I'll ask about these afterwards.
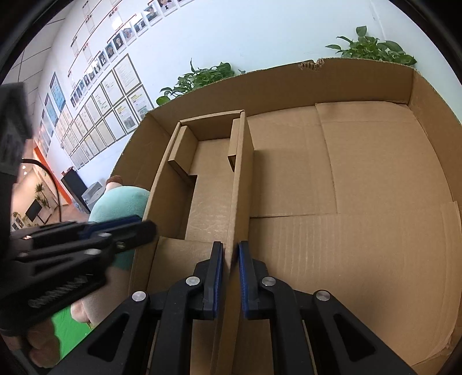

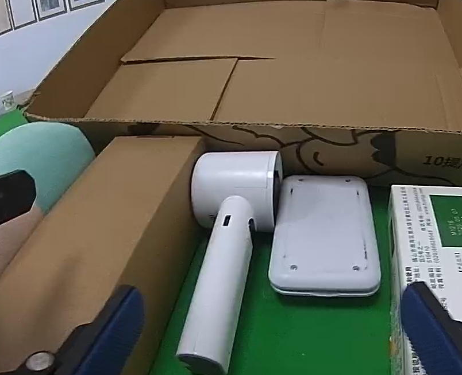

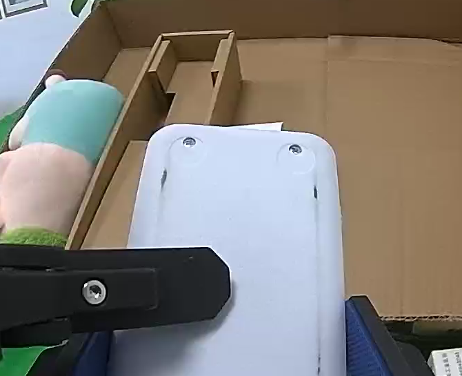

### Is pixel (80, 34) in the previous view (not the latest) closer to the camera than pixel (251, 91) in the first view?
Nope

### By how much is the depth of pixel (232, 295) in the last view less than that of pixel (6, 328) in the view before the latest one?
4.3 cm

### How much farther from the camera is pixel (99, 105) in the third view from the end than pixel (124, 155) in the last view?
93.4 cm

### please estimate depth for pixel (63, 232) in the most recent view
About 29.1 cm

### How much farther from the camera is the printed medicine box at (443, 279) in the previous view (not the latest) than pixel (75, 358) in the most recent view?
8.8 cm

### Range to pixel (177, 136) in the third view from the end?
About 16.1 cm

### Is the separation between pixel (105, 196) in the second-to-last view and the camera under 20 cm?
Nope

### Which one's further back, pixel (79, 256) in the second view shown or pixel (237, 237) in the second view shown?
Pixel (237, 237) in the second view shown

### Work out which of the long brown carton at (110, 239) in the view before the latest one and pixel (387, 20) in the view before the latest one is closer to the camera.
The long brown carton at (110, 239) in the view before the latest one

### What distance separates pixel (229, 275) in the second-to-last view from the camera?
About 21.5 cm

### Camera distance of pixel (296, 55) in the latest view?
About 45.5 cm

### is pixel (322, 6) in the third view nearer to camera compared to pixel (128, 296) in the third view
Nope

